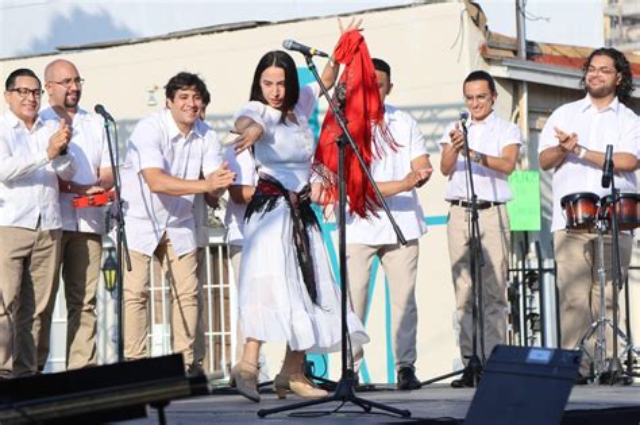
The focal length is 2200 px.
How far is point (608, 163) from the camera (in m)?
12.939
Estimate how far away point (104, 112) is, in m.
12.482
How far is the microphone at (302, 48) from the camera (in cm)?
1002.9
